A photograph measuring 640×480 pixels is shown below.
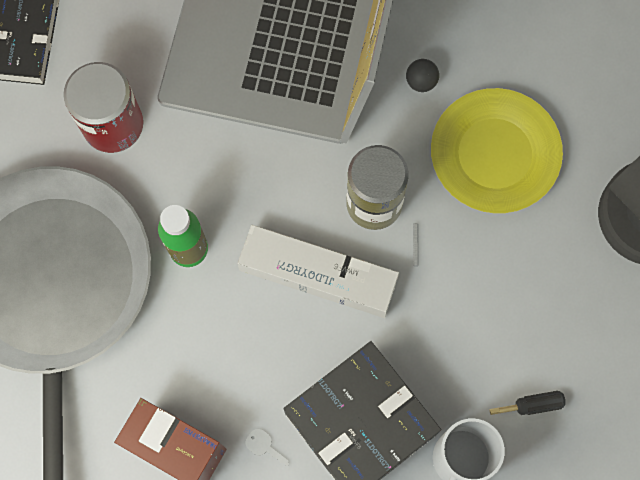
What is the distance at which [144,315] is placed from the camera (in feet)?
4.602

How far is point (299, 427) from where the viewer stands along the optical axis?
1294 millimetres

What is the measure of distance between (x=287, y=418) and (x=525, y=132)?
0.440 metres

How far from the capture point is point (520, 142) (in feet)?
4.743

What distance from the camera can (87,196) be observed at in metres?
1.422

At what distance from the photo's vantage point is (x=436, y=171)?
1.425 meters

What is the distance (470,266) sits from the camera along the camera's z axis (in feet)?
4.638

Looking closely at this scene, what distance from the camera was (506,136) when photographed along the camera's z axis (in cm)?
144.8

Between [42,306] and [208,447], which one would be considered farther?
[42,306]

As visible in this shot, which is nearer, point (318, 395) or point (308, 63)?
point (318, 395)

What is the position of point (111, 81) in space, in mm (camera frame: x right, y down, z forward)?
(-232, -177, 1356)

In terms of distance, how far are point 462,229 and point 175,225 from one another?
0.347 metres

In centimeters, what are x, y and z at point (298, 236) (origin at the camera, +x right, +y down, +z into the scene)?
(-2.5, -0.4, 142.4)

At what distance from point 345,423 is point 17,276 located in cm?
42.4

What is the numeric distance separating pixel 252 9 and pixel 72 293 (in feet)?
1.331

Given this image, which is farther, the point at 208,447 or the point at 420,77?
the point at 420,77

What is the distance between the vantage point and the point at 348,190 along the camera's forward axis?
1348mm
